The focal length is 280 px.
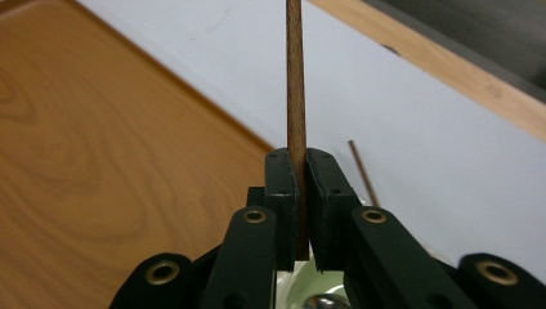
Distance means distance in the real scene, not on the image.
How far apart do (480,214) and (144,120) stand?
1.117 ft

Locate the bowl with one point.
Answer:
(296,286)

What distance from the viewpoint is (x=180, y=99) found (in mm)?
288

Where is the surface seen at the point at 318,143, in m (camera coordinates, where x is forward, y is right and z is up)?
(0.286, 0.047, 0.011)

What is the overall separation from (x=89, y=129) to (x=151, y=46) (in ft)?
0.40

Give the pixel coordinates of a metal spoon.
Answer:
[318,301]

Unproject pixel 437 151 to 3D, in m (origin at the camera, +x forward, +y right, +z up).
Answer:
(0.298, 0.177, 0.003)

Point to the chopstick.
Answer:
(295, 77)

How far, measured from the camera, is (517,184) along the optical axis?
29.0 cm

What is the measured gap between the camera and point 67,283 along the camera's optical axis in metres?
0.20

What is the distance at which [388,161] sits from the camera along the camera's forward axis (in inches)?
11.24

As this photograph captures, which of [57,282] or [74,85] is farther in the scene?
[74,85]

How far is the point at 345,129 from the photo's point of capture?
0.30m

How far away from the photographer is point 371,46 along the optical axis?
36.2 cm

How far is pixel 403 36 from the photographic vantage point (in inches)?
15.98

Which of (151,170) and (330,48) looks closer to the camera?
(151,170)

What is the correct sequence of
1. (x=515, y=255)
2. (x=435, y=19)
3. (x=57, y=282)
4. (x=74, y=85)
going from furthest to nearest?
(x=435, y=19) > (x=74, y=85) > (x=515, y=255) > (x=57, y=282)

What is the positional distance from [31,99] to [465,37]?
66.49 inches

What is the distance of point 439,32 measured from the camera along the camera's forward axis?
53.43 inches

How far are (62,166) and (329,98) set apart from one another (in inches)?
10.54
